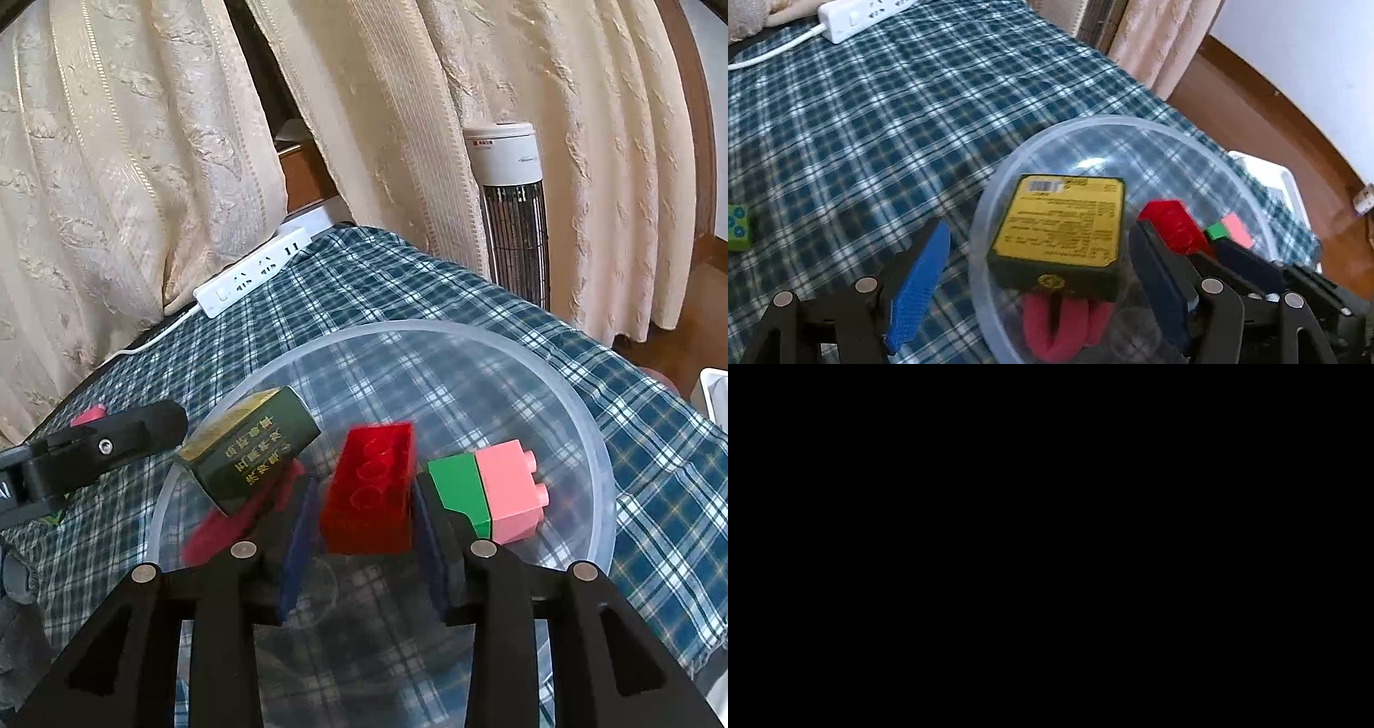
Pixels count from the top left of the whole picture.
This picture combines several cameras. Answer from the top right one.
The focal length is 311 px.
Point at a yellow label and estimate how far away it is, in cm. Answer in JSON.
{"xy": [1061, 227], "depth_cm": 15.1}
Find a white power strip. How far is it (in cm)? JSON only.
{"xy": [880, 4], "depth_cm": 31.7}
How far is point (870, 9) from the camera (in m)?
0.307
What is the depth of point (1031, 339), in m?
0.138
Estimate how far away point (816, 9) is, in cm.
27.8
